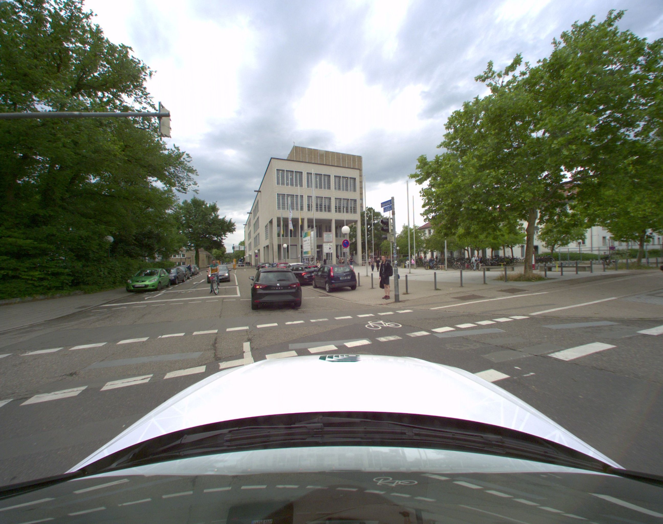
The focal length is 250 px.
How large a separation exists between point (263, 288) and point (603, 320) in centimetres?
891

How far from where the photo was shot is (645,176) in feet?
41.4

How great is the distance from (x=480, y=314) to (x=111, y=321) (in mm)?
10728

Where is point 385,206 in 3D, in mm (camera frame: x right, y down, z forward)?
(1953, -2118, 9825)

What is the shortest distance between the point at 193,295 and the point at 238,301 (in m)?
4.38

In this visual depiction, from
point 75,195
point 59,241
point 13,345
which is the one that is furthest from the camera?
point 75,195

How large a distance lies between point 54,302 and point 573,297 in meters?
22.1

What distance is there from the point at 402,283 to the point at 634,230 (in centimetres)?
2095

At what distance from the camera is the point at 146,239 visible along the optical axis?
25.9m

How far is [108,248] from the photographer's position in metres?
17.2

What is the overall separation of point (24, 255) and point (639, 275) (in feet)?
108

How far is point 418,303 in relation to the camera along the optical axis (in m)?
8.94

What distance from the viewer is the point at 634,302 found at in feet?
26.6

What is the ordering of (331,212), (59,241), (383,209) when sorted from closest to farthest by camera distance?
(383,209) → (59,241) → (331,212)

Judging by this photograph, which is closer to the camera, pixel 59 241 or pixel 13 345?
pixel 13 345

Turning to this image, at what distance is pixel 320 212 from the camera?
45.9m

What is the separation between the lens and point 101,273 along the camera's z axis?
1599cm

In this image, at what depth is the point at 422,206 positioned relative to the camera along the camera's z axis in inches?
667

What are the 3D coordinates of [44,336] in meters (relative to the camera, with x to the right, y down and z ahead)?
(-6.94, 1.78, 5.90)

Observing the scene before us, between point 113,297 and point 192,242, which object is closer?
point 113,297

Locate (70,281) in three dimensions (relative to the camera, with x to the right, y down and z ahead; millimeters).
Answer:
(-14957, 1173, 13971)

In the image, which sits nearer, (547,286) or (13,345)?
(13,345)

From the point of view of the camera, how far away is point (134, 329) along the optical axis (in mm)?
6175
